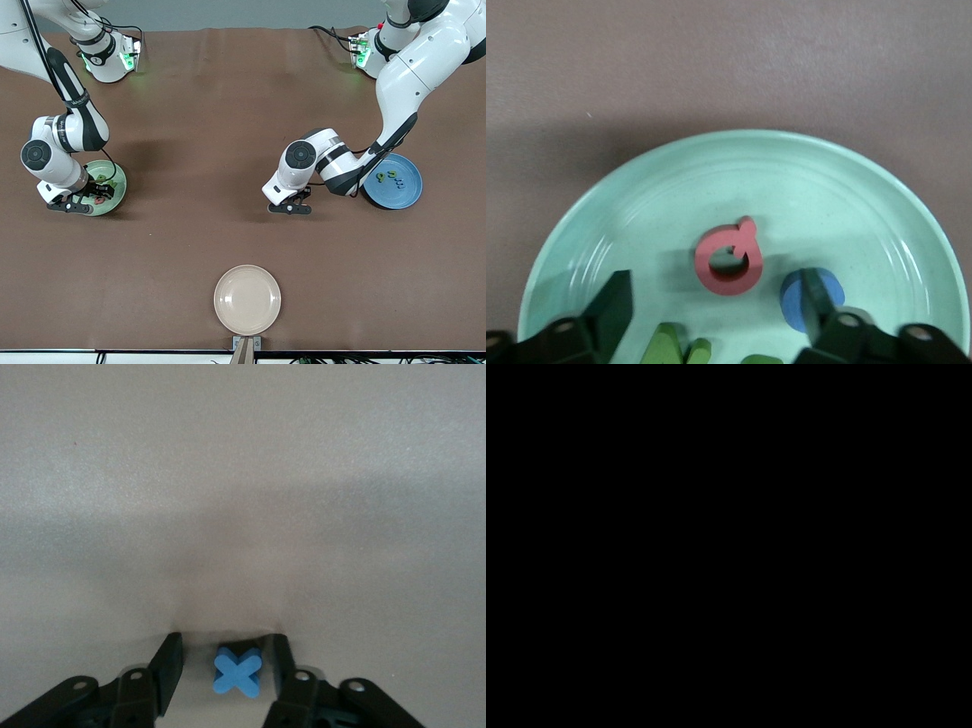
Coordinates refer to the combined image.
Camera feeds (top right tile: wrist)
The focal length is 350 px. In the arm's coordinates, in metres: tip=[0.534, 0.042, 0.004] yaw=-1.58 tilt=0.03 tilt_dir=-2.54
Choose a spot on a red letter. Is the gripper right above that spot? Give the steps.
Red letter: pixel (730, 261)
Spot straight below the gripper: (715, 280)
Gap right in the picture ≈ 0.007 m
Gap up in the picture ≈ 0.007 m
Picture right, in the arm's axes = (cos(yaw), sin(yaw)) = (cos(-1.58), sin(-1.58)) = (-0.009, -1.000)
Picture up, in the arm's axes = (-sin(yaw), cos(yaw)) = (1.000, -0.009)
Move = gap right × picture right + gap up × picture up = 0.007 × (-0.009, -1.000) + 0.007 × (1.000, -0.009) = (0.007, -0.007) m
Target = tip + move = (0.534, 0.042) + (0.007, -0.007) = (0.541, 0.035) m
Distance to move = √(0.007² + (-0.007)²) = 0.010 m
Lined up (within 0.02 m)? 0.010 < 0.02, so yes
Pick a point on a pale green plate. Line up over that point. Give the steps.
Pale green plate: pixel (844, 198)
Spot straight below the gripper: (715, 280)
Gap right in the picture ≈ 0.061 m
Gap up in the picture ≈ 0.039 m
Picture right, in the arm's axes = (cos(yaw), sin(yaw)) = (cos(-1.58), sin(-1.58)) = (-0.009, -1.000)
Picture up, in the arm's axes = (-sin(yaw), cos(yaw)) = (1.000, -0.009)
Move = gap right × picture right + gap up × picture up = 0.061 × (-0.009, -1.000) + 0.039 × (1.000, -0.009) = (0.038, -0.061) m
Target = tip + move = (0.534, 0.042) + (0.038, -0.061) = (0.572, -0.019) m
Distance to move = √(0.038² + (-0.061)²) = 0.072 m
Lined up already (within 0.02 m)? 0.072 ≥ 0.02, so no
